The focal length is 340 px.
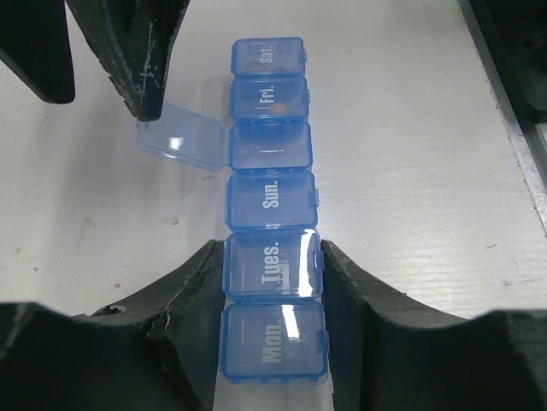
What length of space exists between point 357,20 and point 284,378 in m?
0.220

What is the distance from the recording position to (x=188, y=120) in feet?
0.548

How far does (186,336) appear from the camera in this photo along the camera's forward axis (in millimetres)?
83

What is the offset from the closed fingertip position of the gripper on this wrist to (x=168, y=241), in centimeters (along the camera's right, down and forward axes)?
(-5.5, -0.1, 2.6)

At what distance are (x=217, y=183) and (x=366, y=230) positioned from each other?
8.3 centimetres

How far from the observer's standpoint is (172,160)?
194 mm

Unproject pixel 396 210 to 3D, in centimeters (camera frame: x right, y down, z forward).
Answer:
(6.3, 0.1, 17.2)

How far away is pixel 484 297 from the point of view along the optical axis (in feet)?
0.501

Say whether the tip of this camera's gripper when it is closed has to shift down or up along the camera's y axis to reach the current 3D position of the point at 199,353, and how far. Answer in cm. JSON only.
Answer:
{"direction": "down", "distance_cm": 2.4}

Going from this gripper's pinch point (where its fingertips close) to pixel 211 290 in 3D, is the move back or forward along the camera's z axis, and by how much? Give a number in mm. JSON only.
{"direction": "back", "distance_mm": 39}

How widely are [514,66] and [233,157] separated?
0.171 metres

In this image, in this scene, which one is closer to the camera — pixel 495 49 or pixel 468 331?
pixel 468 331

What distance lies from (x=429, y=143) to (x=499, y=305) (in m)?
0.088

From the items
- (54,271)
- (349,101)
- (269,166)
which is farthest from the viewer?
(349,101)

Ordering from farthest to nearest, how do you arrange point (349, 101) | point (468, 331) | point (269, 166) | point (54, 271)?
point (349, 101) → point (54, 271) → point (269, 166) → point (468, 331)

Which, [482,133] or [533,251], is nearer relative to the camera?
[533,251]

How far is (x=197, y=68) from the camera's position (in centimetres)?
21.9

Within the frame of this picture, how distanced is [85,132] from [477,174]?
22.9cm

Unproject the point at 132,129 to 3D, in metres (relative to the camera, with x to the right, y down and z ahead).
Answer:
(-0.087, -0.048, 0.205)

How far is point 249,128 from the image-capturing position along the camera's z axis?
0.531ft

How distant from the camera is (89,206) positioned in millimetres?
187

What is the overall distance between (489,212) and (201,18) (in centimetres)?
22.2

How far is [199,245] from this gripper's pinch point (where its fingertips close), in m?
0.045

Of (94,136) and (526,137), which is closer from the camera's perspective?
(526,137)

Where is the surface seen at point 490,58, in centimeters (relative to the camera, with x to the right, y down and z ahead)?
(13.3, -9.2, 20.3)

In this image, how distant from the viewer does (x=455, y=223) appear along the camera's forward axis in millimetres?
167

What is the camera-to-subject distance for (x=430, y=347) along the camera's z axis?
46 millimetres
